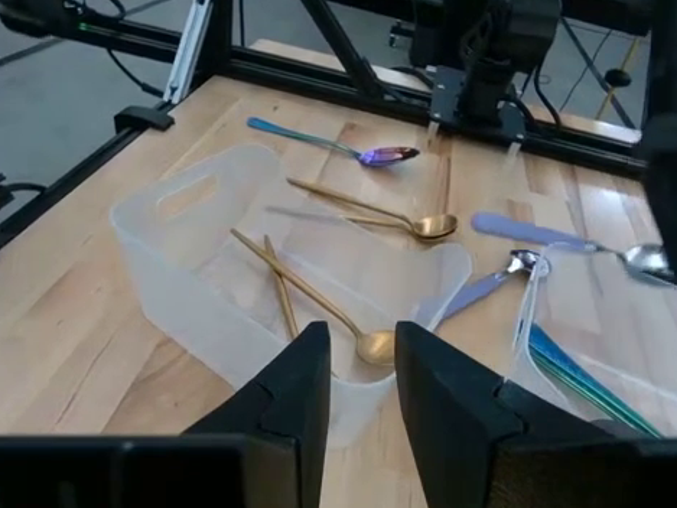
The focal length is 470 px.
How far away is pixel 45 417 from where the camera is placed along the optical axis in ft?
0.841

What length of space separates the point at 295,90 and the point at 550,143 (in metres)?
0.360

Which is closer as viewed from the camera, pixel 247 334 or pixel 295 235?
pixel 247 334

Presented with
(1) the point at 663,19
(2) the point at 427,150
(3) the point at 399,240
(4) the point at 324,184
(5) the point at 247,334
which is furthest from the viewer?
(2) the point at 427,150

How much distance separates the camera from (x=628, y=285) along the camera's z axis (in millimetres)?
459

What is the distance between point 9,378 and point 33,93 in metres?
2.519

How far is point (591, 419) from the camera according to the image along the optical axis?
0.329m

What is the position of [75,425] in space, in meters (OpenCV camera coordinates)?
(-0.149, 0.097, 0.256)

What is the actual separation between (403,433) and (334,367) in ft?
0.204

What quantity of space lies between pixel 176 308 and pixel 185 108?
372mm

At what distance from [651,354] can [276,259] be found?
32.3 cm

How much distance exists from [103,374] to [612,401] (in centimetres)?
34.9

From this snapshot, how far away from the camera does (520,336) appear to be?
0.377 m

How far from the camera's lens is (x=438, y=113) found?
0.632 m

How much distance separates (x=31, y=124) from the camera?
2.024 metres

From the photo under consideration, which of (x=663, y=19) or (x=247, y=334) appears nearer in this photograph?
(x=247, y=334)

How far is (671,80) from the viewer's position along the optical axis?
11.56 inches

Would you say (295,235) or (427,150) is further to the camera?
(427,150)

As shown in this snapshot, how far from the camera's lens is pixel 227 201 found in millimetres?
429

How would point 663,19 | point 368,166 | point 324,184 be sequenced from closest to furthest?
point 663,19, point 324,184, point 368,166

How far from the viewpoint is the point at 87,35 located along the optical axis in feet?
2.172

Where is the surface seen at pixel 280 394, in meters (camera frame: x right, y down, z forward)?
(-0.009, 0.021, 0.069)

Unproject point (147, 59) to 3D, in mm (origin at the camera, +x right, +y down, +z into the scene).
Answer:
(-303, -309, 729)
